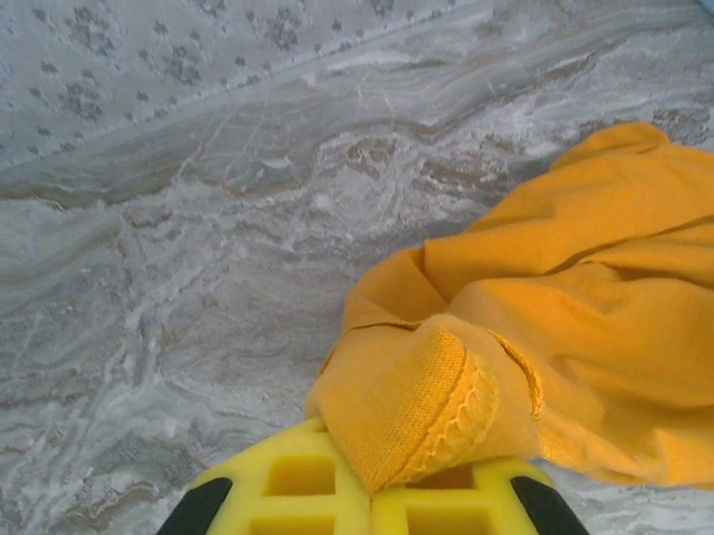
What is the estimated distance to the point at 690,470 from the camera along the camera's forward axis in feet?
0.74

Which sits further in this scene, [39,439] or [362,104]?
[362,104]

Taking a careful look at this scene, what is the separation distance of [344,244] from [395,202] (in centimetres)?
6.4

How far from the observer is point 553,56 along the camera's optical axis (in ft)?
1.50

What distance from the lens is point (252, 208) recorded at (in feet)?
1.41

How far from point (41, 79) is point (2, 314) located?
23.5 cm

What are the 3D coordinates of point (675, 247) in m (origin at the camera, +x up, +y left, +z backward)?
(0.015, -0.231, -0.319)

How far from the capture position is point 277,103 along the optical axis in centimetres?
47.7

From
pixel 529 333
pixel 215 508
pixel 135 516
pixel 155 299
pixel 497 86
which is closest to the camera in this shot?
pixel 215 508

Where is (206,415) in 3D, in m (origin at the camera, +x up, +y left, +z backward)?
(-0.121, 0.128, -0.359)

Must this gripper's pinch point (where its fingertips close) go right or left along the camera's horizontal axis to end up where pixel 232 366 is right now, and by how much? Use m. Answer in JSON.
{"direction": "left", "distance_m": 0.112}

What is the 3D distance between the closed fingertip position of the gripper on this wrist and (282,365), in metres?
0.29

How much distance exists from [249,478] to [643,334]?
0.984 ft

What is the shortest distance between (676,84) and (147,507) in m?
0.61

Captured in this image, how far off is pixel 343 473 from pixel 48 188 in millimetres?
539

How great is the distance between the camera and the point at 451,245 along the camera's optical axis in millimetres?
336

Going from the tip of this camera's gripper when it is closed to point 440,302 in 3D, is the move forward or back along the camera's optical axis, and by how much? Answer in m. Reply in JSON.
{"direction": "forward", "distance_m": 0.229}

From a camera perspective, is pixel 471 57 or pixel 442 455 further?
pixel 471 57

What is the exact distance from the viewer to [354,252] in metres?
0.40

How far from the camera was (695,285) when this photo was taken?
30.3cm

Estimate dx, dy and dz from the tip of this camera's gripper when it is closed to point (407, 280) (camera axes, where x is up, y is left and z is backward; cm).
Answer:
(2.6, -3.3, -23.6)

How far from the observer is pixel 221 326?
15.22 inches

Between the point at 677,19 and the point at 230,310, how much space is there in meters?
0.54

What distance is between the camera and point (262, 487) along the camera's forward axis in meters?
0.06

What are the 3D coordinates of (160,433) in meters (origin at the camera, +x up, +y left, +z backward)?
(-0.136, 0.167, -0.358)

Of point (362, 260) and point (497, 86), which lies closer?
point (362, 260)

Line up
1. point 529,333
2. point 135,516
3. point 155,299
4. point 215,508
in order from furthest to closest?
point 155,299
point 135,516
point 529,333
point 215,508
